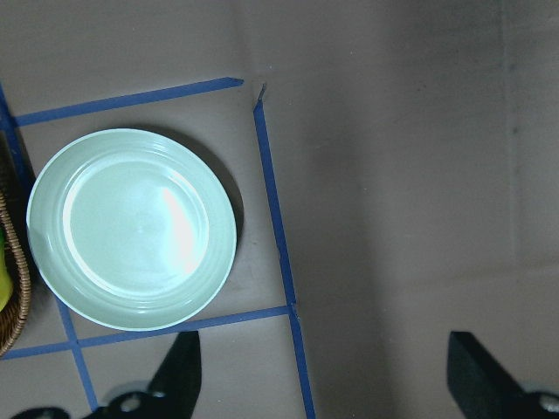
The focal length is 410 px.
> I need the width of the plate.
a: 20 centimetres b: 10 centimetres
a: 20 centimetres
